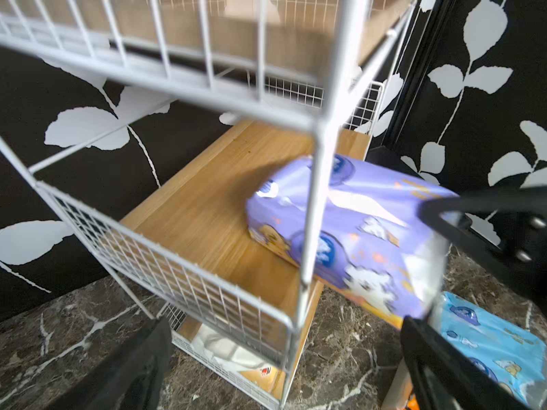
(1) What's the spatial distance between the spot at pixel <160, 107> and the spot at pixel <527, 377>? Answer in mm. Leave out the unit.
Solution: 663
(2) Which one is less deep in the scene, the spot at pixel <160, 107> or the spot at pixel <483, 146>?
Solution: spot at pixel <160, 107>
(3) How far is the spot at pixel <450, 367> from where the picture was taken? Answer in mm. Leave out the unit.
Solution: 65
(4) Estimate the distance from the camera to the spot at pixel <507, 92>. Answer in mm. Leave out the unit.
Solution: 455
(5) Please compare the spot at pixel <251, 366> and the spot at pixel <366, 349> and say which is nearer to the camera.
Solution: spot at pixel <251, 366>
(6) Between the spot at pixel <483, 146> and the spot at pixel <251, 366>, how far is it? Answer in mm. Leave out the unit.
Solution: 673
